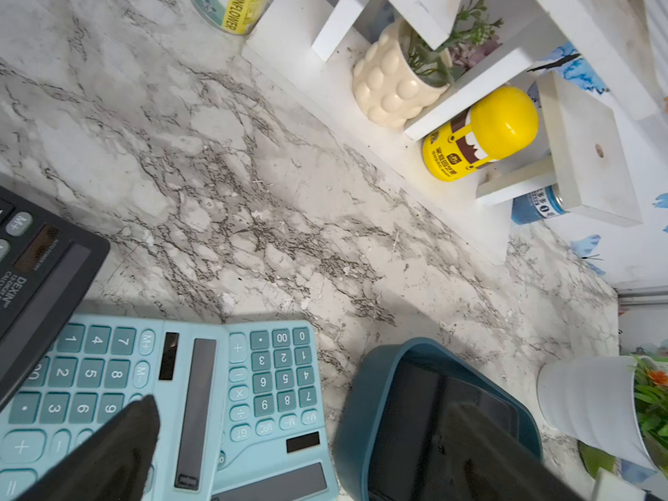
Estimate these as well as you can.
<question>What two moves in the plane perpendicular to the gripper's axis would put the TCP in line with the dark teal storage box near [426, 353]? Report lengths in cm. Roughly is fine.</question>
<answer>right 13cm and down 15cm</answer>
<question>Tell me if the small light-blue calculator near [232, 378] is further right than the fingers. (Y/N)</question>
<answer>N</answer>
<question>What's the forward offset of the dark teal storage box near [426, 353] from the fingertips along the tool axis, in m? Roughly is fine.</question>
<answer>0.17m</answer>
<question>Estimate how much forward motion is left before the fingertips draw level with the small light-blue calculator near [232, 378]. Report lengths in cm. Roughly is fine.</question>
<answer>13cm</answer>
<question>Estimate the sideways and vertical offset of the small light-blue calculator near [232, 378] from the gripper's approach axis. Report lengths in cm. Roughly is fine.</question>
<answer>left 6cm and down 13cm</answer>
